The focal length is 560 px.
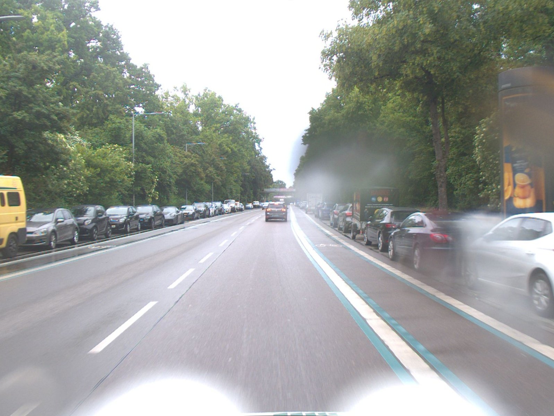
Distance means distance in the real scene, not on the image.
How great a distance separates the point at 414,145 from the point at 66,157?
3253cm

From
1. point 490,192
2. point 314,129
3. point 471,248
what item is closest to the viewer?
point 471,248

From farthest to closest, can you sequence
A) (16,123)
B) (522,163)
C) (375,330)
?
1. (16,123)
2. (522,163)
3. (375,330)

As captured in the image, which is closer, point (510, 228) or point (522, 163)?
point (510, 228)

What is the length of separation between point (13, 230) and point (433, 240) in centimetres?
1267

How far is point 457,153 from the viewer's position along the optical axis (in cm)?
3284

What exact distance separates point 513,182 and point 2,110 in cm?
2178

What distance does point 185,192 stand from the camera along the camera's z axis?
65024mm

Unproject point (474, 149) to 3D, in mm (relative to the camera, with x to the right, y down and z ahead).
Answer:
(11676, -3294, 32723)

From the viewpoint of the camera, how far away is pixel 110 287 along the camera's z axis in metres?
10.5

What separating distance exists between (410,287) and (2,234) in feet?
40.9

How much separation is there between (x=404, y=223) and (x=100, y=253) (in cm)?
973

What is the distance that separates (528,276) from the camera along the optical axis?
8477mm

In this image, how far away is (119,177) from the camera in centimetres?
3757

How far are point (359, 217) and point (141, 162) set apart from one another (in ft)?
89.8

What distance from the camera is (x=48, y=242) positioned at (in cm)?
2041

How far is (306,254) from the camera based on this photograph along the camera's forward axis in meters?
17.1

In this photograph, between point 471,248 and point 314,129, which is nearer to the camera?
point 471,248

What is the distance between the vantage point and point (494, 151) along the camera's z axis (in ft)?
91.3

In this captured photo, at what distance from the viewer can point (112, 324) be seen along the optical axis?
23.5ft

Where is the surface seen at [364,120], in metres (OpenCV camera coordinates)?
(7.27, -6.91, 46.43)

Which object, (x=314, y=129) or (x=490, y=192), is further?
(x=314, y=129)

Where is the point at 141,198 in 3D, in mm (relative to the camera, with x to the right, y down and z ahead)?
(-11760, -780, 48826)
